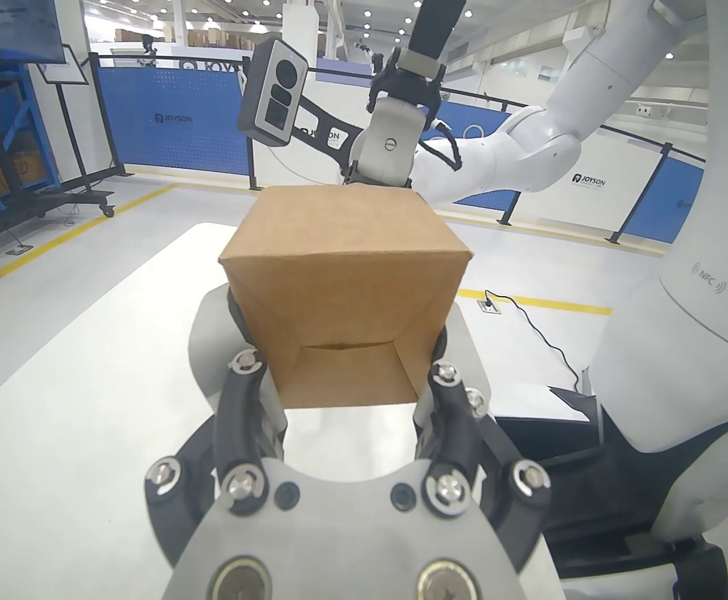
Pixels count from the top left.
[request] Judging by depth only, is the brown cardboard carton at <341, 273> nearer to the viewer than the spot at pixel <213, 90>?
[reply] Yes
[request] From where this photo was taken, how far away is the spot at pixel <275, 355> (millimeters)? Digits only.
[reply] 110
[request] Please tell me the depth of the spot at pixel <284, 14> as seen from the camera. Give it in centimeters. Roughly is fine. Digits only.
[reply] 319
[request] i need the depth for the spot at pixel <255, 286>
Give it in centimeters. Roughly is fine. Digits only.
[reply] 9
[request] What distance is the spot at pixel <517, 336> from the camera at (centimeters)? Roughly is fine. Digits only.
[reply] 150
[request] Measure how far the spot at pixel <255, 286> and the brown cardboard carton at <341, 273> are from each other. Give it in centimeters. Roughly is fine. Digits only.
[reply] 3
